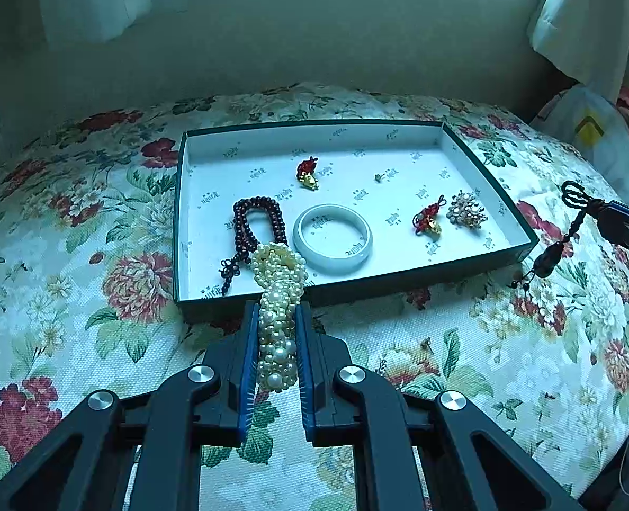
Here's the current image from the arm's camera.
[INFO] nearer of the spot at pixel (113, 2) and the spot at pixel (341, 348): the spot at pixel (341, 348)
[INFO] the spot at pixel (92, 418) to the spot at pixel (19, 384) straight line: 21 cm
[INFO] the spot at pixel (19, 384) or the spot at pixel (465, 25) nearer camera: the spot at pixel (19, 384)
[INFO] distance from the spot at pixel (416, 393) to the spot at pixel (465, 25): 72 cm
